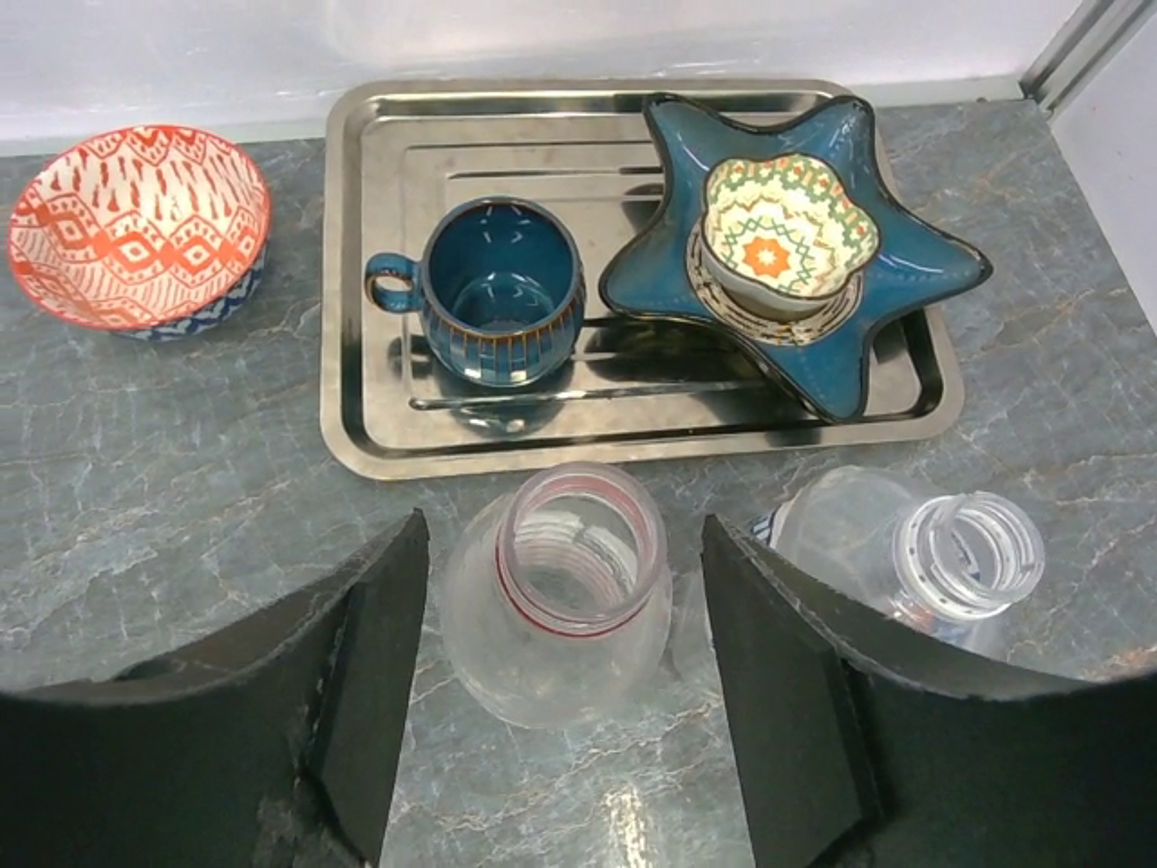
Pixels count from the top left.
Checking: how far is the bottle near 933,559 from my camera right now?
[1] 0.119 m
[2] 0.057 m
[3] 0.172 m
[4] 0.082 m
3
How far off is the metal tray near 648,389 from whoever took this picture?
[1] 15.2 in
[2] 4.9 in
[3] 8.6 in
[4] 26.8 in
1
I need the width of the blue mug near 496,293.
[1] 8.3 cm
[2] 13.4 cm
1
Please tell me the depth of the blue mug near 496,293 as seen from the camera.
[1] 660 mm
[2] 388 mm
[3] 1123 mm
2
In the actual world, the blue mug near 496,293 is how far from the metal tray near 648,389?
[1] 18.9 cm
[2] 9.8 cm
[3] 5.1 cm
2
